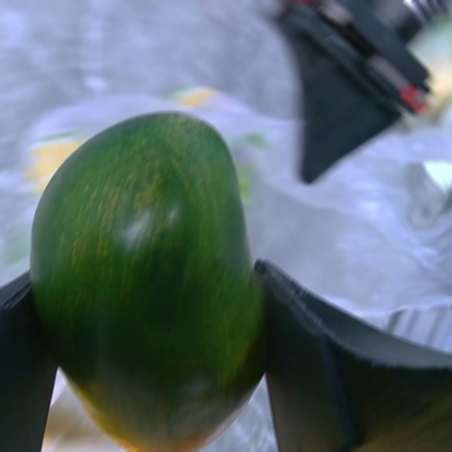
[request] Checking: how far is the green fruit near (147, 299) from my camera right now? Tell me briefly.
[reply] The green fruit near (147, 299) sits 9.1 centimeters from the camera.
